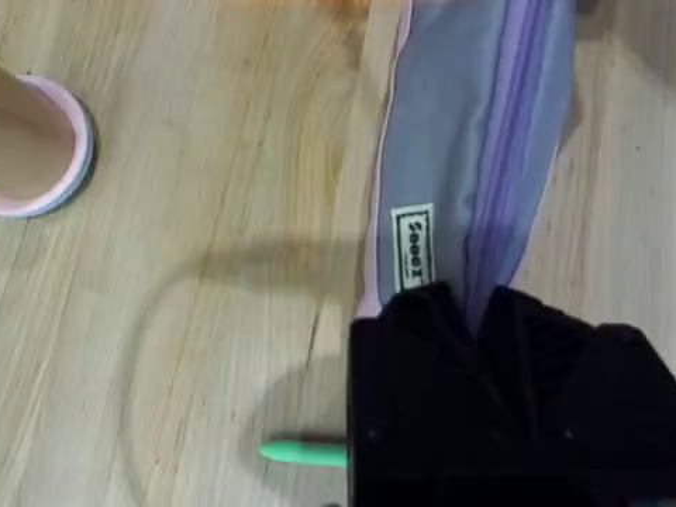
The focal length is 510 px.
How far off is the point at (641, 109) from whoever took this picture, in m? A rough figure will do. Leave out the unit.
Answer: 0.28
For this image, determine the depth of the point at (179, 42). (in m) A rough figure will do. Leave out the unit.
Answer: 0.30
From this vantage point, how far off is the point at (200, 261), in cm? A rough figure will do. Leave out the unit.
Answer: 28
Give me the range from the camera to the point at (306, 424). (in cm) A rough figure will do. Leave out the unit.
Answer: 26
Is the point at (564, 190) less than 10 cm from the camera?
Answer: No.
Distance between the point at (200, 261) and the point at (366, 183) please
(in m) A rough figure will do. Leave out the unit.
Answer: 0.10
